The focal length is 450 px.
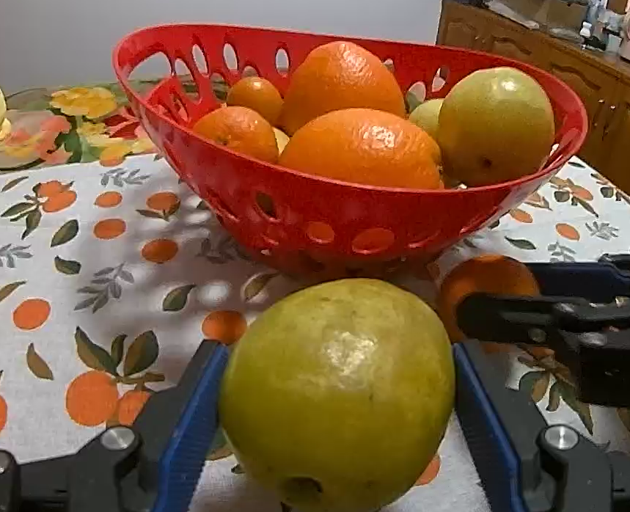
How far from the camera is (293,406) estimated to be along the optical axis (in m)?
0.091

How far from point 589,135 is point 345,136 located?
156.3 cm

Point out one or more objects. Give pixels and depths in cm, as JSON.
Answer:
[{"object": "round yellow-green pear", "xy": [339, 395], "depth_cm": 9.0}]

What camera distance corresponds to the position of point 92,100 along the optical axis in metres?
1.097

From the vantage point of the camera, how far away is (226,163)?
0.145m

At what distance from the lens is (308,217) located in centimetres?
15.8

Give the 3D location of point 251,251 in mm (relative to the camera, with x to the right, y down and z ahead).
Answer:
(-35, -2, 249)

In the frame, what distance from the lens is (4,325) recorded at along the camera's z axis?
7.25 inches

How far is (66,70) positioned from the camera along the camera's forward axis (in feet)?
5.663

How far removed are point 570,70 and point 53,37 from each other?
7.129 ft

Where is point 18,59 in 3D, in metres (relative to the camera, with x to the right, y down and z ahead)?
(-1.386, -0.875, 1.601)

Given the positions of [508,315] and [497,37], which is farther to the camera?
[497,37]

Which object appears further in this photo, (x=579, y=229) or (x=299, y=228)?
(x=579, y=229)

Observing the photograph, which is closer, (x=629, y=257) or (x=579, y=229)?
(x=629, y=257)

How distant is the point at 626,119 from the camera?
1.187 m

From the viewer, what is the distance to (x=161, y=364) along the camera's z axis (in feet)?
0.603

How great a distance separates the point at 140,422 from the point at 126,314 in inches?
5.13

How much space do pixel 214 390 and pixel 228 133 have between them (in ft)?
0.452
